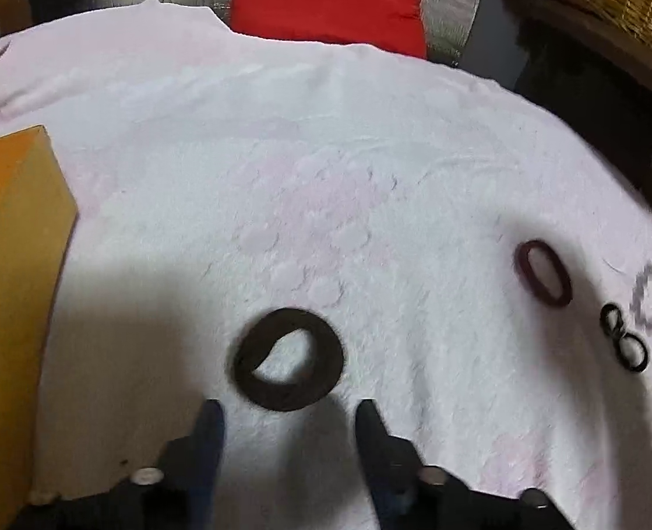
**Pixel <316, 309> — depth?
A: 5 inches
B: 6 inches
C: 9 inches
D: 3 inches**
B: 6 inches

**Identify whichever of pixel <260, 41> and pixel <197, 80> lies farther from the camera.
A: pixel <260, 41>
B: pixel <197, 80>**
A: pixel <260, 41>

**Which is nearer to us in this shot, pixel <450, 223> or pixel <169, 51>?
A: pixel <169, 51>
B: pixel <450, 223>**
B: pixel <450, 223>

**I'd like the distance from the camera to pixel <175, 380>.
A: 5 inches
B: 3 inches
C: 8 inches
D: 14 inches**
A: 5 inches

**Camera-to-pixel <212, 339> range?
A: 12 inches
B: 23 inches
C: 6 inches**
C: 6 inches

